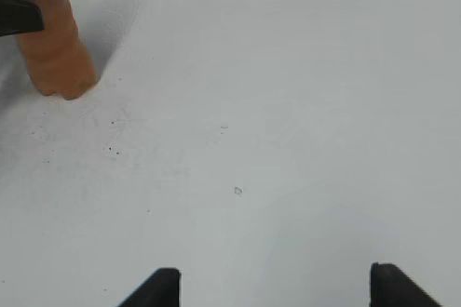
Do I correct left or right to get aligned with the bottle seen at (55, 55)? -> Left.
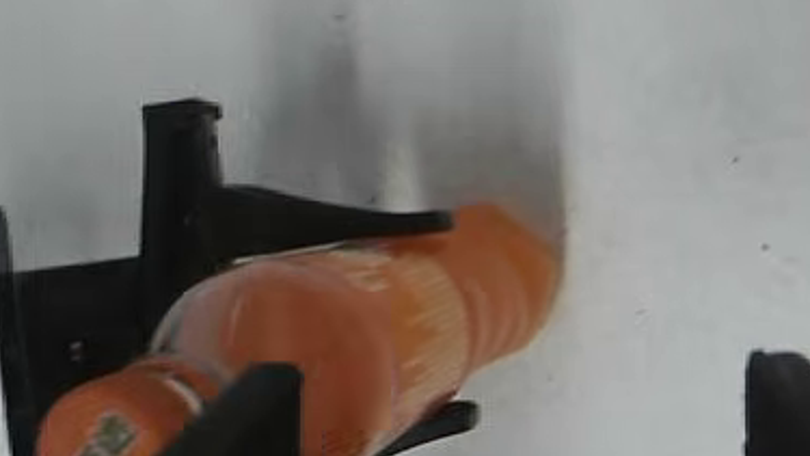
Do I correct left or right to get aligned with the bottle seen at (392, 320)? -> Left.
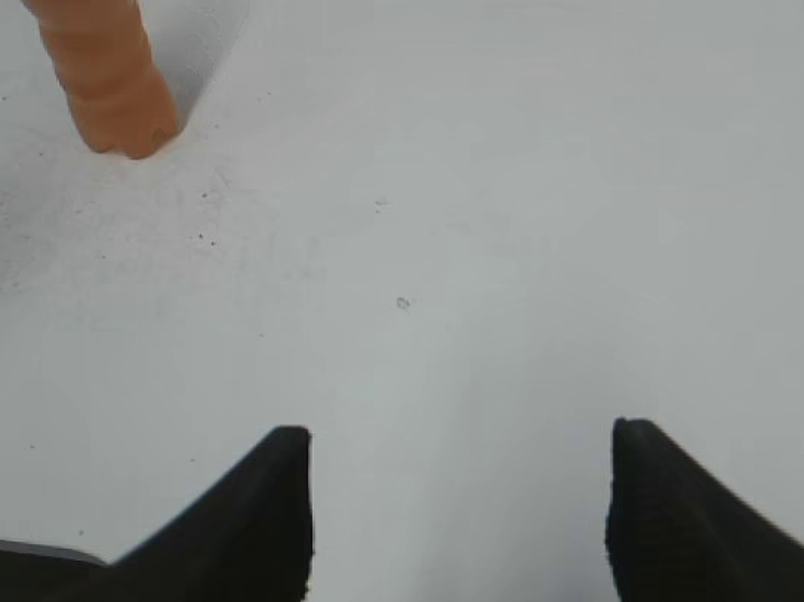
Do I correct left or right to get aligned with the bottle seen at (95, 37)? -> Left.
